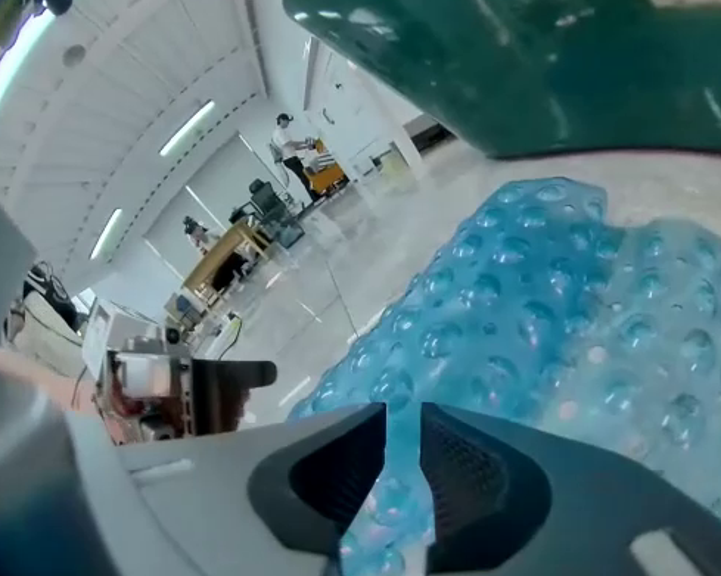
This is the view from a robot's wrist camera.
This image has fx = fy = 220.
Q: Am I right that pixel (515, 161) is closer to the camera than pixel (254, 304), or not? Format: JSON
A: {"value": true}
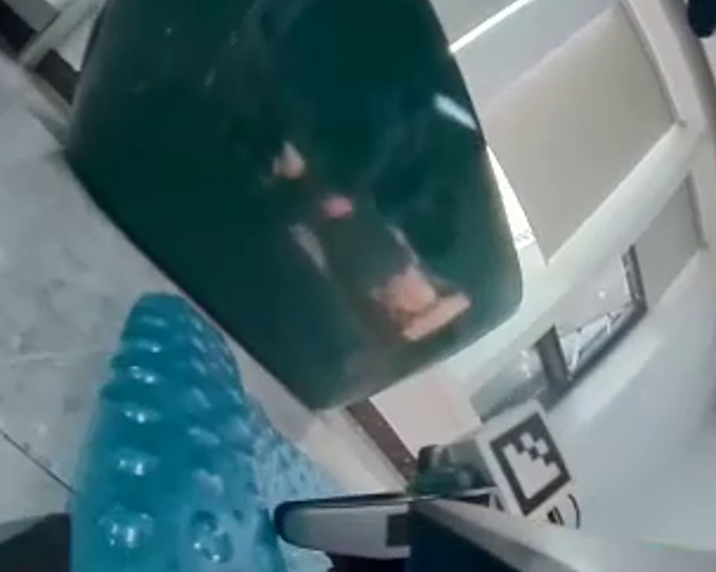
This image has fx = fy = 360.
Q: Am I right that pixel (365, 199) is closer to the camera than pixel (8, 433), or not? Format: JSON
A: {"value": false}
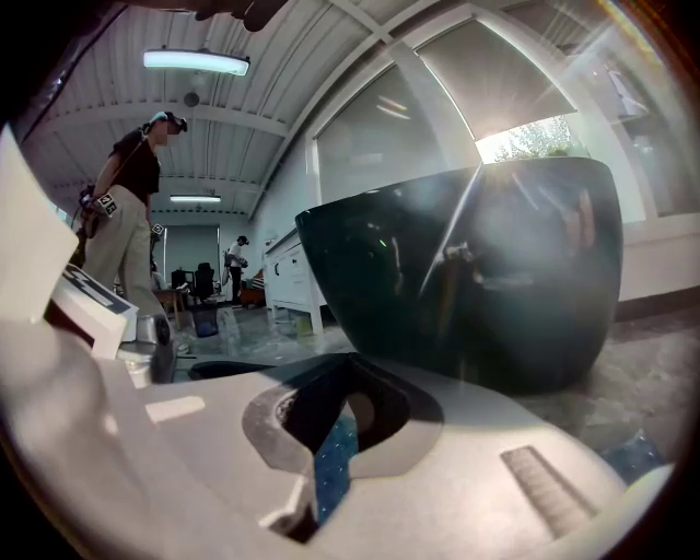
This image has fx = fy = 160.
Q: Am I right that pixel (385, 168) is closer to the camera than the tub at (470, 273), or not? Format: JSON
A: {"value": false}
